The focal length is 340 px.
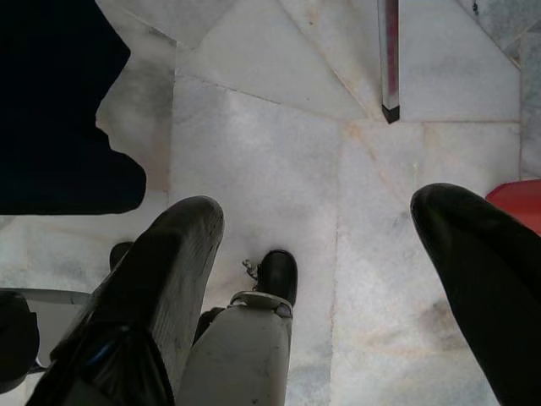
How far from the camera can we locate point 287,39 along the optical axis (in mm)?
603

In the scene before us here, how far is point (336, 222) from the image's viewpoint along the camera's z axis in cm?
61.6

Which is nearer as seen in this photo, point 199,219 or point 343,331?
point 199,219

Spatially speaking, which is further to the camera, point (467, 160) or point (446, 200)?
point (467, 160)

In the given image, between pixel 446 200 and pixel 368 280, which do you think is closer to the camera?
pixel 446 200

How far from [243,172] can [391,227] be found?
0.286 metres

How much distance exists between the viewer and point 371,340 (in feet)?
2.069

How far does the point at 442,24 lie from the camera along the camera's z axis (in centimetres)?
58.4

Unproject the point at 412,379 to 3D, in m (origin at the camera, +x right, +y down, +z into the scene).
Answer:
(0.263, 0.328, 0.617)

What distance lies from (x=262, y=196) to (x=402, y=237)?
26.3cm

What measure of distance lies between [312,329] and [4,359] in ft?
1.513

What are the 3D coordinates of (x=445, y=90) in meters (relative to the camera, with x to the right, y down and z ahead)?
(0.307, -0.191, 0.586)

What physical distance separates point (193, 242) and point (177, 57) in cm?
62.6

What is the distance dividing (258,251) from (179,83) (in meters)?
0.341

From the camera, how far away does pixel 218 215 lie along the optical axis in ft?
0.341

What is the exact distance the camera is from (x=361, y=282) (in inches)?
24.61

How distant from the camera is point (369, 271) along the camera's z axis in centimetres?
62.2

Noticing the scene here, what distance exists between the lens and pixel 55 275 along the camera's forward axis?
644mm

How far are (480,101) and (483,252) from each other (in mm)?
627

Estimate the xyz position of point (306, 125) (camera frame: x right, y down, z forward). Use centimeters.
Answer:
(6.6, -13.3, 60.8)

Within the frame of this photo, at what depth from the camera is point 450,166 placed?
23.35 inches
